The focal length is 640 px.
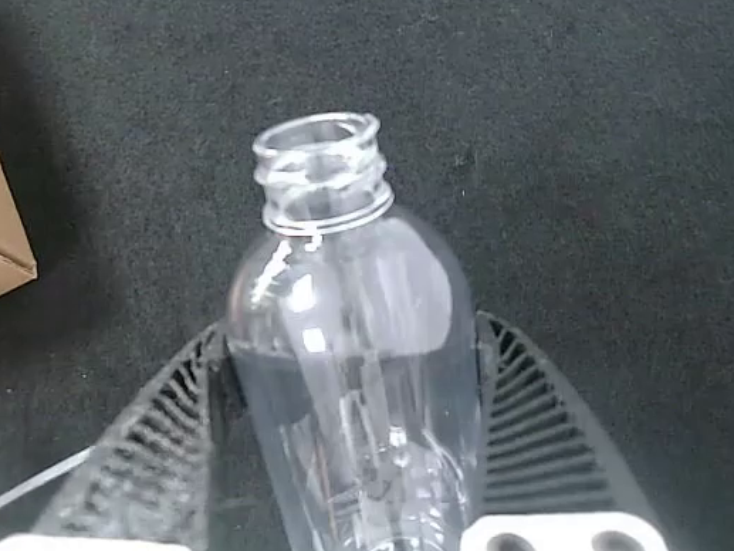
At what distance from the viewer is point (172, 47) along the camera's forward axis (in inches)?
10.51

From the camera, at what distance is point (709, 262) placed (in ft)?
0.724

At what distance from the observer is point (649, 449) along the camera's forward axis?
207mm

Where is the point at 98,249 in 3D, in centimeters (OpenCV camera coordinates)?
(-10.2, -1.0, 24.5)

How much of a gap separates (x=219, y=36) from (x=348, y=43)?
5.5 centimetres

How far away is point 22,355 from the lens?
0.773ft

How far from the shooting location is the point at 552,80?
245mm

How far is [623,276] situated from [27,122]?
23.9cm

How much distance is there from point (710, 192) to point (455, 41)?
110 mm

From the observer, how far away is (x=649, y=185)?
230 millimetres

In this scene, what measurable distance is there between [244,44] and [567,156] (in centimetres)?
13.7

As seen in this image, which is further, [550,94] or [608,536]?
[550,94]

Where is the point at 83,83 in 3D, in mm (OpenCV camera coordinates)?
(-118, -80, 266)

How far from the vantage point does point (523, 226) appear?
23.1cm

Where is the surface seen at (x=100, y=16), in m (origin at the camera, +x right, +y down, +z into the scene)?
(-0.115, -0.112, 0.275)

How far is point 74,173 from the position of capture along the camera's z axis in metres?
0.255

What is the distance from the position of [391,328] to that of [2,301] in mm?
185

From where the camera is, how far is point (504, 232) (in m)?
0.231

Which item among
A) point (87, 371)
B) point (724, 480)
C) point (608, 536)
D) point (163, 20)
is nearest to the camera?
point (608, 536)

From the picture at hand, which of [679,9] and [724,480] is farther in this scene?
[679,9]

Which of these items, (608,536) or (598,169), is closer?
(608,536)

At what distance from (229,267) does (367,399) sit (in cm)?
12.7

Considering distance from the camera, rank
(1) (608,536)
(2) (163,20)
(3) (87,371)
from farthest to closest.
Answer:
(2) (163,20), (3) (87,371), (1) (608,536)
